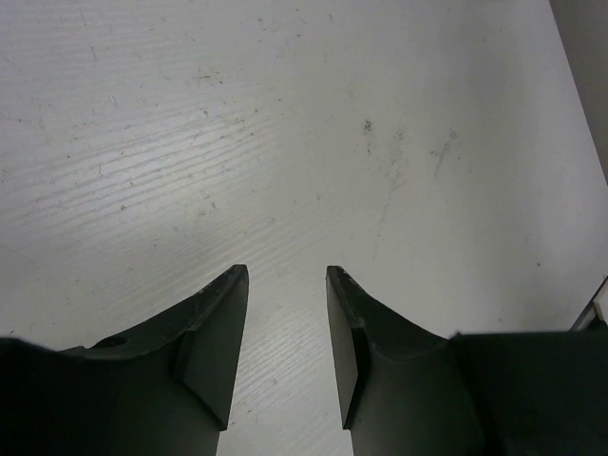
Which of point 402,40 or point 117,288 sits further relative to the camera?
point 402,40

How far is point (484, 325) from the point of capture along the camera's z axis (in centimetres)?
30.9

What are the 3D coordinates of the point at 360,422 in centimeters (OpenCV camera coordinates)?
(1.4, 4.2, 8.2)

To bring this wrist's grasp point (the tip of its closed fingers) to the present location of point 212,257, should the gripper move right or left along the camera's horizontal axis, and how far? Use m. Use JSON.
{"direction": "left", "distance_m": 0.039}

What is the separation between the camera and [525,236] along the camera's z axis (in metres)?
0.359

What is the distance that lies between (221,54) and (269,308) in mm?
145

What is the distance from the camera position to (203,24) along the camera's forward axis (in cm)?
20.5

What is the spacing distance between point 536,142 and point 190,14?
0.368 meters

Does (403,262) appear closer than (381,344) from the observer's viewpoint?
No

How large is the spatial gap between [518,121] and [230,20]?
31.2 cm

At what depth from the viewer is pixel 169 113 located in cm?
18.9

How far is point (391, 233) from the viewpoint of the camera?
263mm

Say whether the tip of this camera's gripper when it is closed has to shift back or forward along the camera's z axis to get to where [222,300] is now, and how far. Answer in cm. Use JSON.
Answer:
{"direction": "back", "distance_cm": 3.8}

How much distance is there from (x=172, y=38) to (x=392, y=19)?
0.183 m

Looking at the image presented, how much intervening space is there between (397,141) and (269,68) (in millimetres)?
110

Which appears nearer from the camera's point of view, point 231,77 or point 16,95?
point 16,95

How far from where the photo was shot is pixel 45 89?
0.161 m

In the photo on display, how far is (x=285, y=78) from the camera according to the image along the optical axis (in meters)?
0.229

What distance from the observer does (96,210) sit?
16.7 cm

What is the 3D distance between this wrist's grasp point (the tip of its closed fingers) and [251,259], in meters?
0.058

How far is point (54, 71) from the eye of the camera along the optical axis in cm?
16.4

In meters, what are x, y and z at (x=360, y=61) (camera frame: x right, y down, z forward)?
(0.046, -0.124, 0.266)

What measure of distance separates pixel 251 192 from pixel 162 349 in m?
0.147

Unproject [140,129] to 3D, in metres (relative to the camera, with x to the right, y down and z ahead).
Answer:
(-0.077, -0.051, 0.181)

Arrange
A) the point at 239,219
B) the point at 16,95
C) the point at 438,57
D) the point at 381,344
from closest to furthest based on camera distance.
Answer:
the point at 381,344 → the point at 16,95 → the point at 239,219 → the point at 438,57

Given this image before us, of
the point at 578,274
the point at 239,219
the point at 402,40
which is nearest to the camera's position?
the point at 239,219

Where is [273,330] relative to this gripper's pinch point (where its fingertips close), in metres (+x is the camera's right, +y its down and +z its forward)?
(-0.008, 0.037, 0.057)
